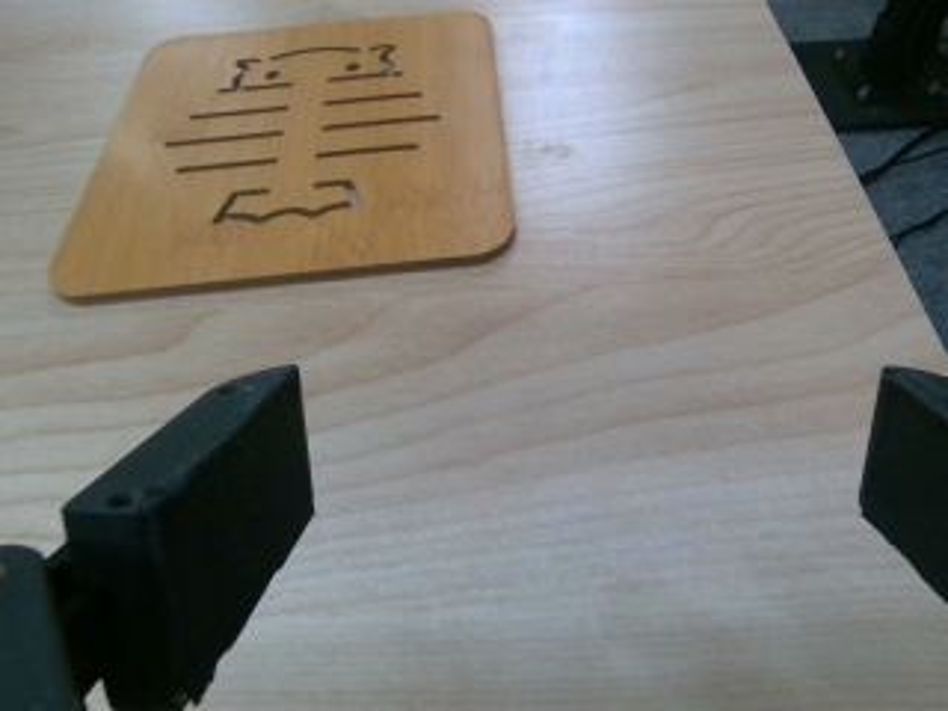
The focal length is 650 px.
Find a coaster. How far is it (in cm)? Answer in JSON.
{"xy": [303, 155], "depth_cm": 21.6}
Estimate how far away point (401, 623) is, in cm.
13.4
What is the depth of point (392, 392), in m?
0.17
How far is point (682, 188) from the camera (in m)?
0.20
